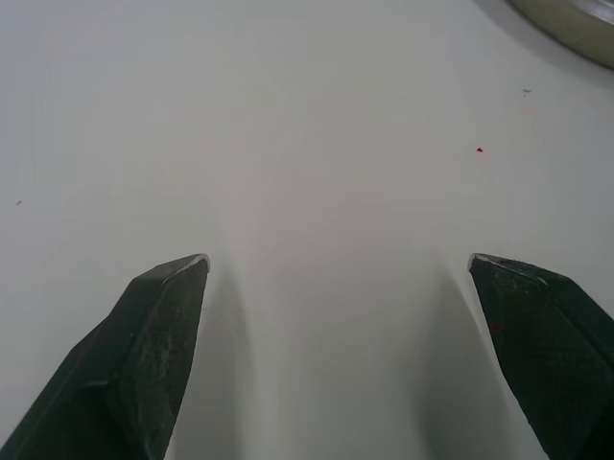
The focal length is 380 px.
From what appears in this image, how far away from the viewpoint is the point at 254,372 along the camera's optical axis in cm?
10.7

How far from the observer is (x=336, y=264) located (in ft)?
0.402

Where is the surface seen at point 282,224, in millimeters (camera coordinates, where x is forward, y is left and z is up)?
(131, 9, 2)

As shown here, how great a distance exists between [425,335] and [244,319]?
5.4cm

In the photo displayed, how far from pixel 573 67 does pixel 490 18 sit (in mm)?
45

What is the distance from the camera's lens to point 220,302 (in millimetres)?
118

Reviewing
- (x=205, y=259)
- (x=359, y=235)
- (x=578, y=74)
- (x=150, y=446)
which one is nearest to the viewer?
(x=150, y=446)

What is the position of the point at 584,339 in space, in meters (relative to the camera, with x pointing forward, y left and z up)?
(0.061, -0.045, -0.018)

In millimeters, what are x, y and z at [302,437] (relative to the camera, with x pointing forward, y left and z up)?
(99, 2, -54)

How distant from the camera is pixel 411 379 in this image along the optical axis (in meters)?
0.104

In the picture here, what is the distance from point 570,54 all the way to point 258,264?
0.167 meters

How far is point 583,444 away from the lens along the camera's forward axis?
0.196 feet

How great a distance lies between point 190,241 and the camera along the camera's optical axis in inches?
5.08

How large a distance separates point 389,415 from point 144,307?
2.77 inches

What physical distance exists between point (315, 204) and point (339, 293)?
0.034 meters

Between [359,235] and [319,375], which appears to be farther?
[359,235]

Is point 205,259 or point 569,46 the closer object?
point 205,259

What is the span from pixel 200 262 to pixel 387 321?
0.187 ft

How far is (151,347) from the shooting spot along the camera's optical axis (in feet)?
0.212

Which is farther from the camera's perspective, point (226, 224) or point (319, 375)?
point (226, 224)

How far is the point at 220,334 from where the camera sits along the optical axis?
113mm

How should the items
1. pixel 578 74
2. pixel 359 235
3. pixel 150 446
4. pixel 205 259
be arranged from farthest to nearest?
1. pixel 578 74
2. pixel 359 235
3. pixel 205 259
4. pixel 150 446

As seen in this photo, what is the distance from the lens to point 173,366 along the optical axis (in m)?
0.074
